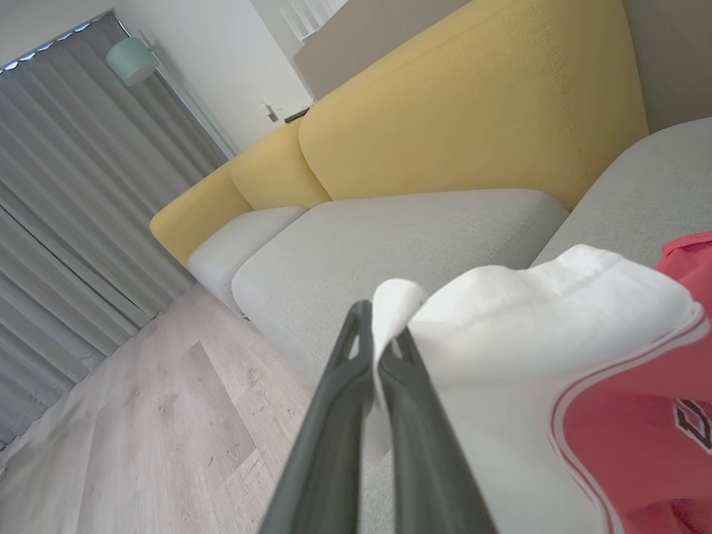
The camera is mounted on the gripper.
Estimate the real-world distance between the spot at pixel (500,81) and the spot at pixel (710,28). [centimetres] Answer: 40.9 cm
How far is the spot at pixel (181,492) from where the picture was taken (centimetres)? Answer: 113.3 cm
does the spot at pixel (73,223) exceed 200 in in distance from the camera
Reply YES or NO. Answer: NO
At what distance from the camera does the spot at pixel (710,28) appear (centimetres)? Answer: 63.1 cm
